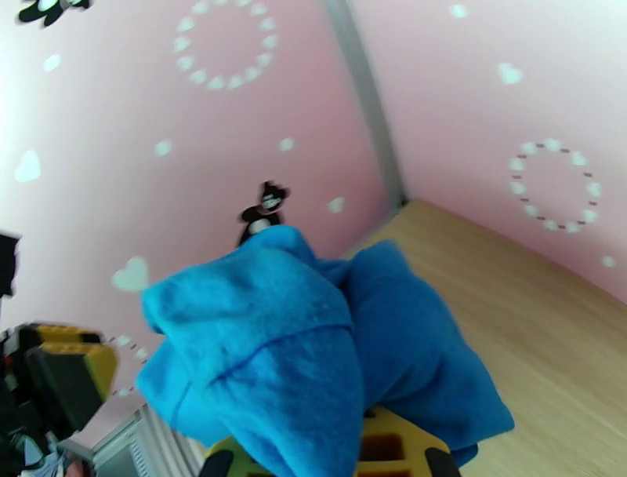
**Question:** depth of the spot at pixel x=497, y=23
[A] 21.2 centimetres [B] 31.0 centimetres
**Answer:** B

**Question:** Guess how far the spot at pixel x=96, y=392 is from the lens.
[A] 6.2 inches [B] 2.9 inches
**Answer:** A

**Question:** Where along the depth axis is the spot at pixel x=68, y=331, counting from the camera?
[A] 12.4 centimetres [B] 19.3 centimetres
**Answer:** B

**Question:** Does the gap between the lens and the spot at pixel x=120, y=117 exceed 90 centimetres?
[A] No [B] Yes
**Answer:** A

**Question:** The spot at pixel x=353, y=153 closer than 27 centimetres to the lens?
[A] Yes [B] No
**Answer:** B

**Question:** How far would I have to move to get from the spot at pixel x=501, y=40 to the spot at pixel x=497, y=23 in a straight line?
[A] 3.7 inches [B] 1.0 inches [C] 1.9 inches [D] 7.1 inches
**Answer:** B

